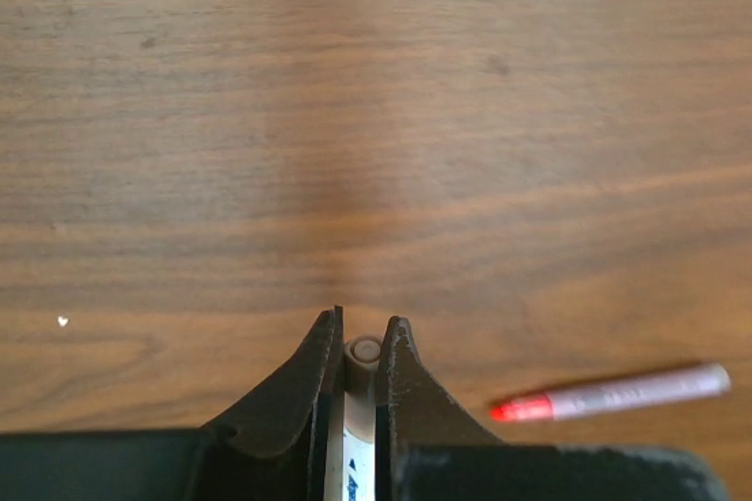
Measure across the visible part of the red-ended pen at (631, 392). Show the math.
Actual size ≈ 10.5 cm
Opposite edges: (492, 416), (727, 376)
Size in pixels = √((727 − 492)² + (416 − 376)²) = 238 px
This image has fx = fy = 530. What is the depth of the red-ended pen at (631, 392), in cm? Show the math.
Distance from the camera = focal length × actual size / size in pixels = 530 × 10.5 / 238 = 23.4 cm
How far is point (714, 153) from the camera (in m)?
0.197
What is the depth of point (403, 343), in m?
0.116
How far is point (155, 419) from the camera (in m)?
0.216
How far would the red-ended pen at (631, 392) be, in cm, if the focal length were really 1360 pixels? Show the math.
Distance from the camera = focal length × actual size / size in pixels = 1360 × 10.5 / 238 = 60.0 cm
